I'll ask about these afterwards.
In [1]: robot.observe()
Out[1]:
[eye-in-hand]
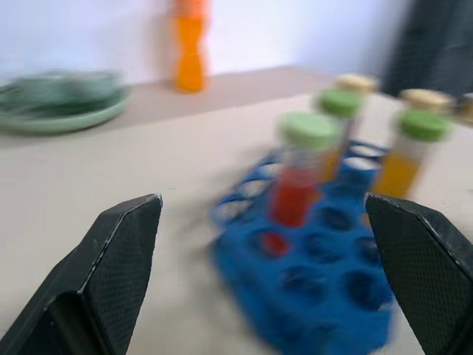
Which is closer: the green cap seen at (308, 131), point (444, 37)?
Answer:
The green cap seen at (308, 131)
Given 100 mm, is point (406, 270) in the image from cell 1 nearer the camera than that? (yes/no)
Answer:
Yes
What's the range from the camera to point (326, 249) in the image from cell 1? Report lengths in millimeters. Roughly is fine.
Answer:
198 mm
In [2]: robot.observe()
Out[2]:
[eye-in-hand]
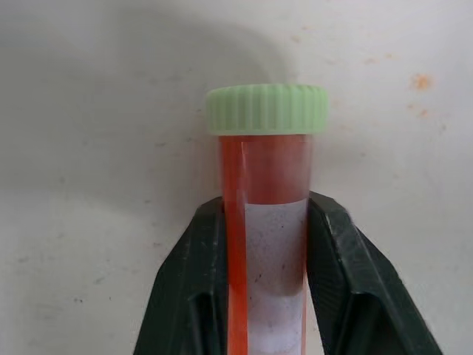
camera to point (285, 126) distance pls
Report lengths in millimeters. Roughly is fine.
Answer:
73 mm
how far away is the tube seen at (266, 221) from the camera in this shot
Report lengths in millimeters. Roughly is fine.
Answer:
79 mm
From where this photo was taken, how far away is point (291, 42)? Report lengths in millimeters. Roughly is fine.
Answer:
92 mm
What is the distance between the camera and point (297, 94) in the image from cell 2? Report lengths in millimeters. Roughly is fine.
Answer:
70 mm
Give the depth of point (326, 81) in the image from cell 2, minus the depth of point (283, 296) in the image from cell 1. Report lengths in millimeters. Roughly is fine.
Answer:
-62 mm
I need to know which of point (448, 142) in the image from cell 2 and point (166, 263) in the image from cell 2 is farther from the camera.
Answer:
Point (448, 142) in the image from cell 2
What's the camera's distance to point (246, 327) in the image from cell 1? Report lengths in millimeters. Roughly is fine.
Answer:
185 mm
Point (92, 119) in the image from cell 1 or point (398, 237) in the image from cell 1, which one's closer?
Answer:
Point (398, 237) in the image from cell 1
